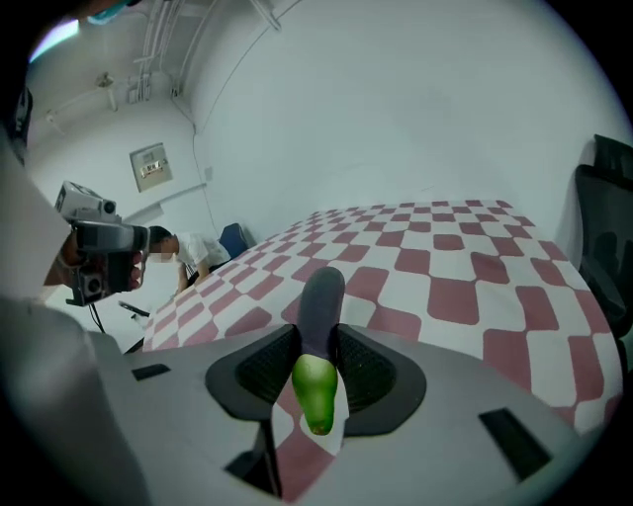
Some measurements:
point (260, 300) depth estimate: 30 cm
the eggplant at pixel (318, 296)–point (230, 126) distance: 176 cm
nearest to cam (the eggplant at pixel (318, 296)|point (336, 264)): The eggplant at pixel (318, 296)
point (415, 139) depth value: 45 cm
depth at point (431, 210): 46 cm
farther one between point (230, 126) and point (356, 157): Point (230, 126)
